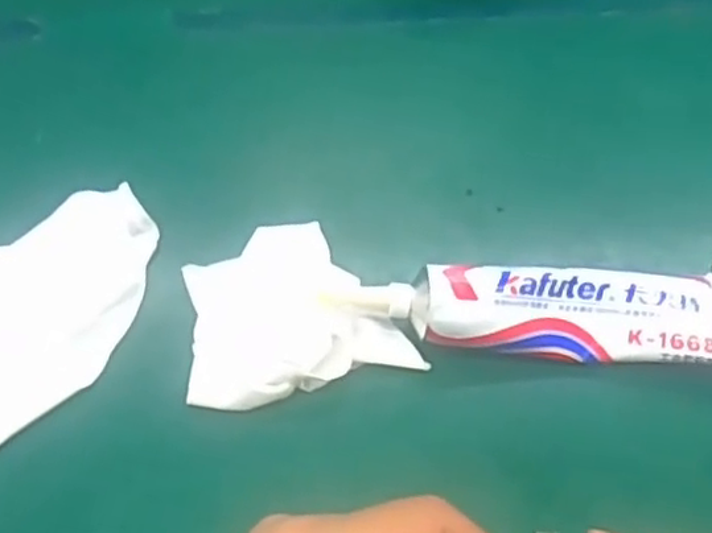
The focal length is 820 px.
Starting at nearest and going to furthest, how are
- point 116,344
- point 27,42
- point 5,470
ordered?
point 5,470 → point 116,344 → point 27,42

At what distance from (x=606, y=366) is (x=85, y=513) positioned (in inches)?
8.43

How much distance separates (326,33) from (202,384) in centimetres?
24.4

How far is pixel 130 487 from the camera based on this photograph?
30.5cm

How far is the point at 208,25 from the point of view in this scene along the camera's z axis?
477 millimetres

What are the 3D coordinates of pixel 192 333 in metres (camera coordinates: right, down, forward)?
(-0.070, 0.028, 0.347)

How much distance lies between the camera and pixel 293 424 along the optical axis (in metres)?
0.325

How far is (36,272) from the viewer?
354 millimetres

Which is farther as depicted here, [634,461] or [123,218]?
[123,218]

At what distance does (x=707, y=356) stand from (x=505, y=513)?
10.5 centimetres

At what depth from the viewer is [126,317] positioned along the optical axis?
0.352m

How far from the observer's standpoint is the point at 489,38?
480 millimetres

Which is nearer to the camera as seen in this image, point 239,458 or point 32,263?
point 239,458

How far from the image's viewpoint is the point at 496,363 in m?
0.349

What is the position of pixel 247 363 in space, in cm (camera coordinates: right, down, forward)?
(-4.4, 3.9, 32.8)

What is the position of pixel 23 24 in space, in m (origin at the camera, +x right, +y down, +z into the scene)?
(-0.193, -0.140, 0.468)

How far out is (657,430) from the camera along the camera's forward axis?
33.3 centimetres

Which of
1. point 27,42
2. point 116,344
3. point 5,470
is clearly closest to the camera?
point 5,470

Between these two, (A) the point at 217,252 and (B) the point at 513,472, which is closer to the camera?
(B) the point at 513,472

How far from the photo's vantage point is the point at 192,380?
33.0 centimetres

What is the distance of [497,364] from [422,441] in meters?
0.049

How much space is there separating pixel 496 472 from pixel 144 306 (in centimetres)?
16.3

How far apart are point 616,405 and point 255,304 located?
0.505ft
